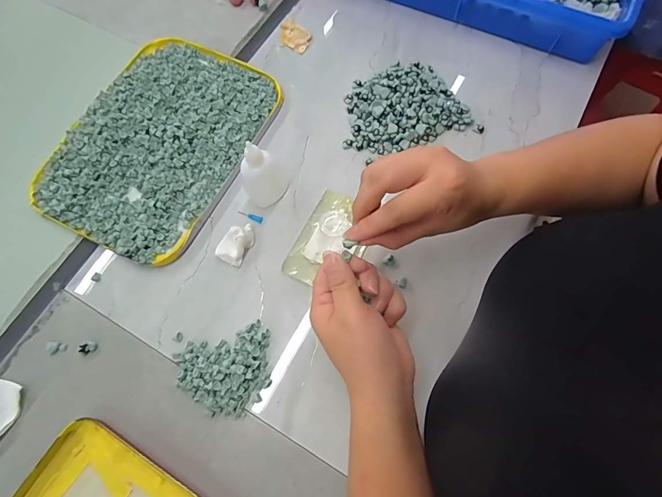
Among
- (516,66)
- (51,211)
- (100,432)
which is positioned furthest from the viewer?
(516,66)

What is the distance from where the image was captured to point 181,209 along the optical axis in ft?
1.324

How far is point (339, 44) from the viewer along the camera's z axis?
0.490m

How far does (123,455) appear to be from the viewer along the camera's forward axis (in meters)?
0.324

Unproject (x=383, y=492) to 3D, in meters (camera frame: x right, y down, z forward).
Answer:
(0.035, 0.162, 0.244)

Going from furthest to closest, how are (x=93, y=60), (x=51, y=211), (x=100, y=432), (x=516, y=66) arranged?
(x=93, y=60) > (x=516, y=66) > (x=51, y=211) > (x=100, y=432)

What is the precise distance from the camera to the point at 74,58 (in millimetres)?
510

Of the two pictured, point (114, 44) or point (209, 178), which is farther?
point (114, 44)

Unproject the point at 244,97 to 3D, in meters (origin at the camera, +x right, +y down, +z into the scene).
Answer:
(-0.103, -0.181, 0.439)

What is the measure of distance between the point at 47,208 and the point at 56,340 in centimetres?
14.5

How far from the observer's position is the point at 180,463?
1.072 feet

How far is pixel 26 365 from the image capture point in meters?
0.357

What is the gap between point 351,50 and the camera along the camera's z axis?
48.7 cm

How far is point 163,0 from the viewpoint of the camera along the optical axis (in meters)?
0.522

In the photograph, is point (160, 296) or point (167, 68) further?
point (167, 68)

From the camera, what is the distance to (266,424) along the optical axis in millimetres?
334

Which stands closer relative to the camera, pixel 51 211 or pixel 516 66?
pixel 51 211

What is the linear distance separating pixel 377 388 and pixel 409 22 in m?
0.470

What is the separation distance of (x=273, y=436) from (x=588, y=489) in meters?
0.301

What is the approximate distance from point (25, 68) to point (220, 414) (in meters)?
0.542

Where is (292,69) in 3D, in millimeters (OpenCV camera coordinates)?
(-50, -228, 469)

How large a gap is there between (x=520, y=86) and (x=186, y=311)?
1.526ft

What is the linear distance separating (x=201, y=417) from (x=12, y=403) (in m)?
0.181
